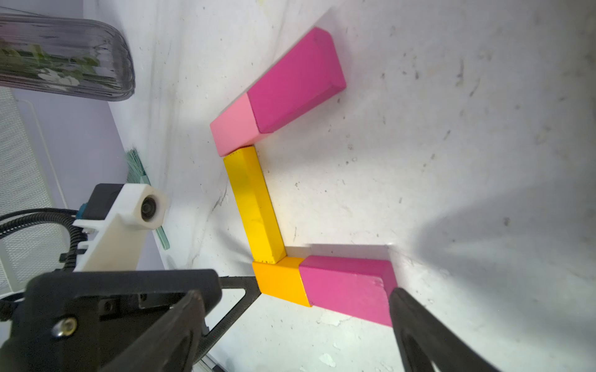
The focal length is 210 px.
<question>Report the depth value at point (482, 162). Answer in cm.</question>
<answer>~8.3 cm</answer>
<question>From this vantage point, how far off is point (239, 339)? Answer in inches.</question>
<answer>~11.6 in</answer>
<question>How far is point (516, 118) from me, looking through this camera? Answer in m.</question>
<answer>~0.074 m</answer>
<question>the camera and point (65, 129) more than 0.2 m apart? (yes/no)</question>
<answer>yes</answer>
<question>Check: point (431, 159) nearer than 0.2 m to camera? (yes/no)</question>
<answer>yes</answer>
